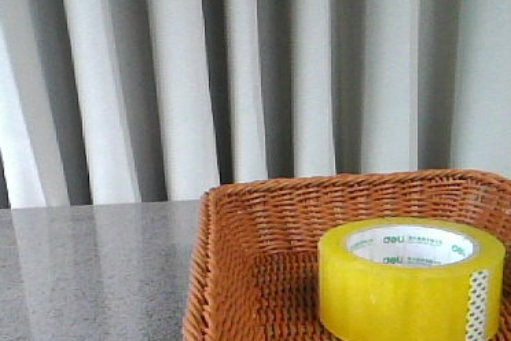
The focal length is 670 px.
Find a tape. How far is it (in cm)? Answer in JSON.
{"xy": [410, 285], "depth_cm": 37.3}
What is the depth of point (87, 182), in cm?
81.7
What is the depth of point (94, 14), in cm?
71.7
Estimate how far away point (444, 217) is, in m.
0.56
